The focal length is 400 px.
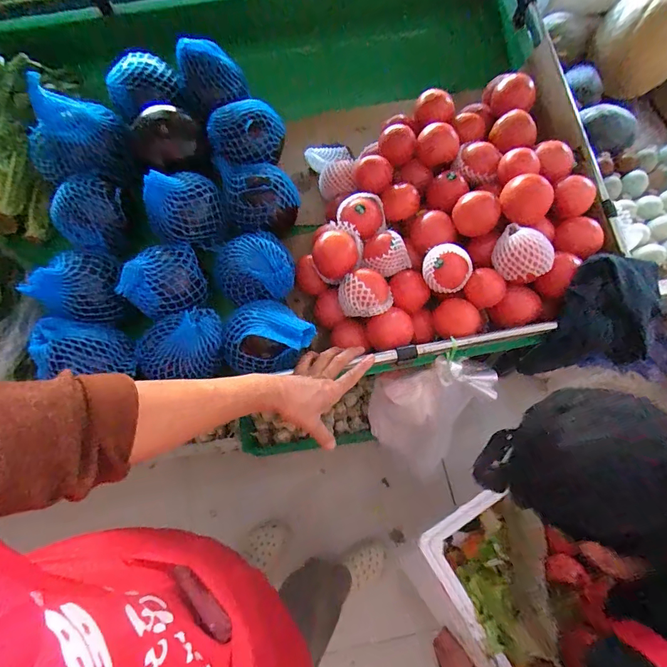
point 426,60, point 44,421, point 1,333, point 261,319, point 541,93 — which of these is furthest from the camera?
point 426,60

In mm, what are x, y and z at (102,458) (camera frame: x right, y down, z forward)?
(-182, 99, 312)

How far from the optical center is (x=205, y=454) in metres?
1.264

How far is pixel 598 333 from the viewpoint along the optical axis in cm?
60.7

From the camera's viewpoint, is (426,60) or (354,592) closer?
(354,592)

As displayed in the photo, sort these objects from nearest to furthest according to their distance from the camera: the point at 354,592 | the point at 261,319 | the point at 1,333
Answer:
the point at 261,319
the point at 1,333
the point at 354,592

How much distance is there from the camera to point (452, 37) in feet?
3.893

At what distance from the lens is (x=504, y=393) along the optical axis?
1225 mm

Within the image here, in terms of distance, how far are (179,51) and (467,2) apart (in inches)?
34.30

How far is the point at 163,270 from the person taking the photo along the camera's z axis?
1.948 feet

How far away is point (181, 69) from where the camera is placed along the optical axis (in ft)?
2.247

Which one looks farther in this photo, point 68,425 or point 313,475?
point 313,475

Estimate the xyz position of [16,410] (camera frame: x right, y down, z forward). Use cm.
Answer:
(-20.8, 5.0, 26.0)

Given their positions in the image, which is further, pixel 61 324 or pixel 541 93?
pixel 541 93

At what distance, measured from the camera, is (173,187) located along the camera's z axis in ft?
1.927

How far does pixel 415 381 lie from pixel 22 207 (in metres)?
0.721

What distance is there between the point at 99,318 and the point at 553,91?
3.042ft

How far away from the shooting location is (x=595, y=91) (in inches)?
31.81

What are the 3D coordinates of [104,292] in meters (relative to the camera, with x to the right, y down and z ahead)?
(-0.345, -0.062, 0.596)

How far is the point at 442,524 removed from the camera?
2.381ft

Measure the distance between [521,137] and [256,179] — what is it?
453mm

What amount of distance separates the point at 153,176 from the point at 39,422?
41.2 centimetres

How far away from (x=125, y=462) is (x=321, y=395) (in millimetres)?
239
